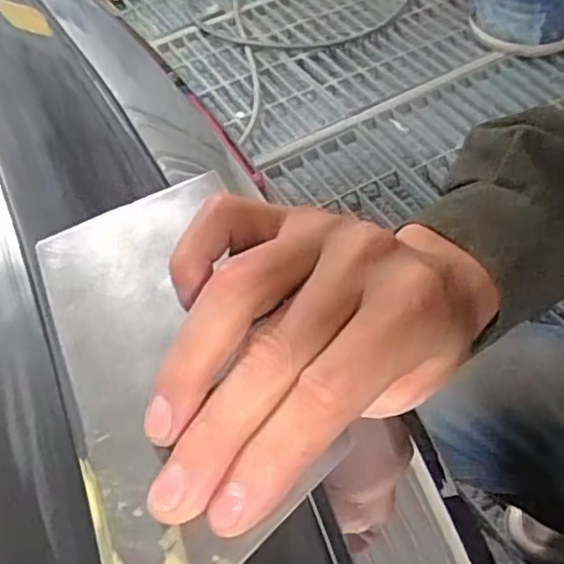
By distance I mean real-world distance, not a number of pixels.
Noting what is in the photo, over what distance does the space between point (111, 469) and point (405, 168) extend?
3.719 feet

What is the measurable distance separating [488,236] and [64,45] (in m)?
0.305

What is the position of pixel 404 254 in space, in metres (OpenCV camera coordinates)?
(0.040, -0.009, 0.201)

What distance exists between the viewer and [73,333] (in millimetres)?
222

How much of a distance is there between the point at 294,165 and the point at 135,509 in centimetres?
115.3

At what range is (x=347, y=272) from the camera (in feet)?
0.646

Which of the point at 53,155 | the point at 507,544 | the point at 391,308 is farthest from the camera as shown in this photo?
the point at 507,544

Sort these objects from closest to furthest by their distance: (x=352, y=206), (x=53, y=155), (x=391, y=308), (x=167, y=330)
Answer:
1. (x=391, y=308)
2. (x=167, y=330)
3. (x=53, y=155)
4. (x=352, y=206)

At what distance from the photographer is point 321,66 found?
146.5 centimetres

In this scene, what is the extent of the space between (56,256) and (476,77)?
4.473 ft

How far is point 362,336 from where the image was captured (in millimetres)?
184

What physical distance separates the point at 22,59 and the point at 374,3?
1.443 metres

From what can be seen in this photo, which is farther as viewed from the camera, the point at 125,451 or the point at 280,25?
the point at 280,25

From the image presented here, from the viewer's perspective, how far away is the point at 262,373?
0.180 metres

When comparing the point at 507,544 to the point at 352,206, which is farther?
the point at 352,206

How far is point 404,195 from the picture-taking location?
4.048 feet

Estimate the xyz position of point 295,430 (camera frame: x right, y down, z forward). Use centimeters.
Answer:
(0.4, 4.1, 17.5)

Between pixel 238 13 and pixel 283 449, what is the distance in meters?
1.628

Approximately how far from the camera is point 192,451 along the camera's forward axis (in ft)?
0.578

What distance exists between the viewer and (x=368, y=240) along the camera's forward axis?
203 millimetres

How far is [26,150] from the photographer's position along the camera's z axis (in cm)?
29.9

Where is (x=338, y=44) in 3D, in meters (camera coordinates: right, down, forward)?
(0.137, -0.575, 1.488)
